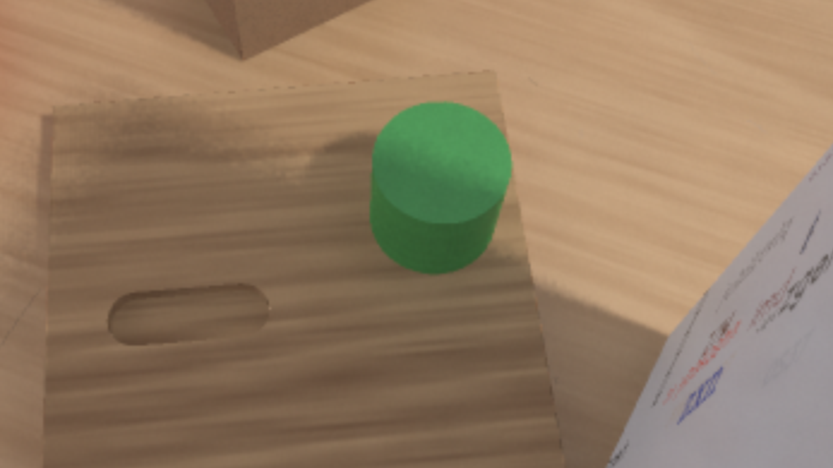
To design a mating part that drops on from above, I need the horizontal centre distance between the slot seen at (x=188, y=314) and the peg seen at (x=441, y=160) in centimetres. 7
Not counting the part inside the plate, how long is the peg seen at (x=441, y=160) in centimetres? 3
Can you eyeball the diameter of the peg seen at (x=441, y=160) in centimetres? 3
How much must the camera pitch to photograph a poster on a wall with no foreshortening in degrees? 65
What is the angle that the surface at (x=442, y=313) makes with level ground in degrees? 0
